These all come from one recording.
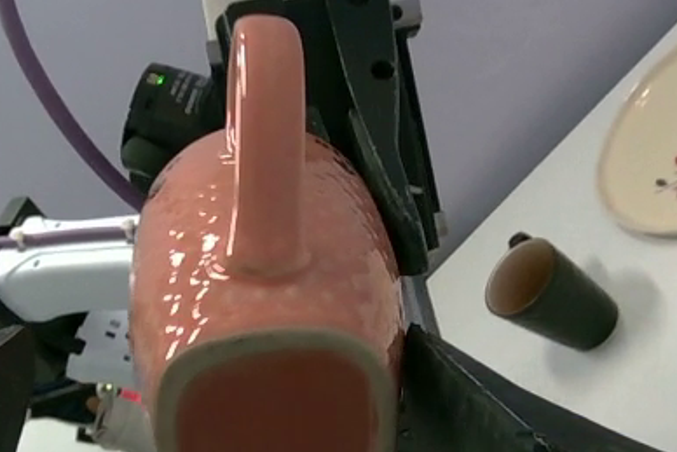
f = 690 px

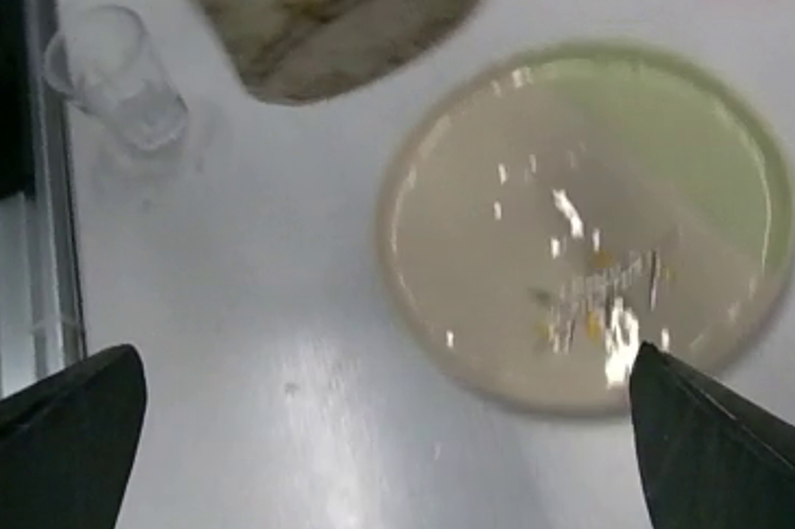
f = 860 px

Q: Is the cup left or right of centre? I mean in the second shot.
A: left
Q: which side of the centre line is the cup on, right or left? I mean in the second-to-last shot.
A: right
